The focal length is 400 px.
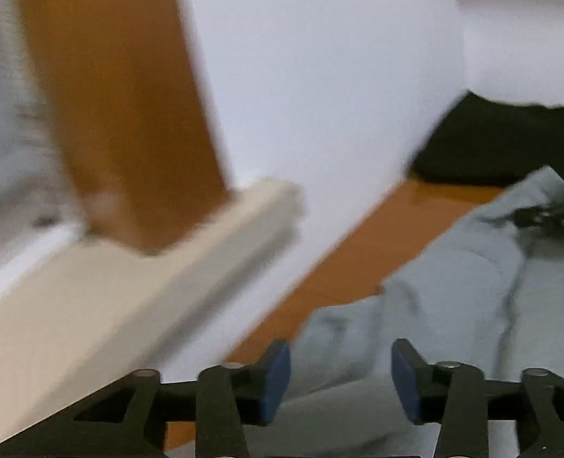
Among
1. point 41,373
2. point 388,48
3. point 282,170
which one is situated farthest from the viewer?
point 388,48

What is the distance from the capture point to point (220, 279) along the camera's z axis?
244 mm

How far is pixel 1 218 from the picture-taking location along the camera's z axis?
0.242 metres

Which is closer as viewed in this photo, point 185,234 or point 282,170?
point 185,234

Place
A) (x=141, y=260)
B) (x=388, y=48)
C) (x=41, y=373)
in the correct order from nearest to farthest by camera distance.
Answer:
1. (x=41, y=373)
2. (x=141, y=260)
3. (x=388, y=48)

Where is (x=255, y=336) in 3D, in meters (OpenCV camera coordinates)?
(-0.023, 0.087, 0.319)

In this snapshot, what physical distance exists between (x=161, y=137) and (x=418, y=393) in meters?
0.193

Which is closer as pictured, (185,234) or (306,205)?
(185,234)

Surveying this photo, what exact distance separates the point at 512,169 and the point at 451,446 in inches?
17.40

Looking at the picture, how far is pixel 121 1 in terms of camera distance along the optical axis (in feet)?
0.583

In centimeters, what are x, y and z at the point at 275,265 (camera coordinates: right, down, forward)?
(-0.6, 3.1, 33.9)

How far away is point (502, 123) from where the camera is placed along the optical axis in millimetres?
493

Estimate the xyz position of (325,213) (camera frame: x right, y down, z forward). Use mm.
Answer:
(41, -15, 379)

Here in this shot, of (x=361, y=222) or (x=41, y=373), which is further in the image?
(x=361, y=222)

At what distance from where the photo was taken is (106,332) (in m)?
0.190

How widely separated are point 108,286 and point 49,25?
0.155 m

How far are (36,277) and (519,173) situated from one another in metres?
0.493

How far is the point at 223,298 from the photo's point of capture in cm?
30.0

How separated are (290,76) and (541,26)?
0.430 meters

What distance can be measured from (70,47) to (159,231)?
0.399 ft

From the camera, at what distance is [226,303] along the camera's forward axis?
30.3 centimetres

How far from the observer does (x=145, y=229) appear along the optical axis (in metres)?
0.231

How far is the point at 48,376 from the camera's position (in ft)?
0.561
